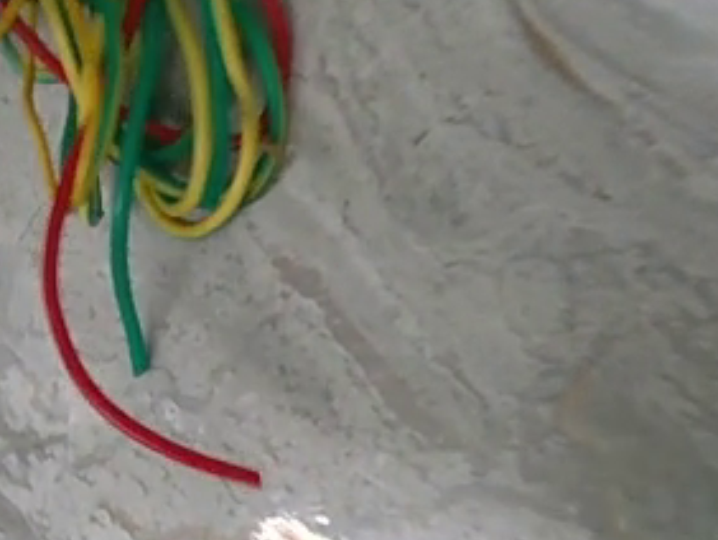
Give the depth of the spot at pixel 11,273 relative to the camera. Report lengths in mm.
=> 205mm, roughly.
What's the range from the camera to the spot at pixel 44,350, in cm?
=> That's 20.0cm.
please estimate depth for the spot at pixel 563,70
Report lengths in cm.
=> Roughly 15.8cm from the viewpoint.
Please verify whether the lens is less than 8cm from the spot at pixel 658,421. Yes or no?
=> No.
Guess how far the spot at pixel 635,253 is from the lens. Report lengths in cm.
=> Depth: 15.1cm.
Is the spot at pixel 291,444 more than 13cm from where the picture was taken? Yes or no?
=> Yes.
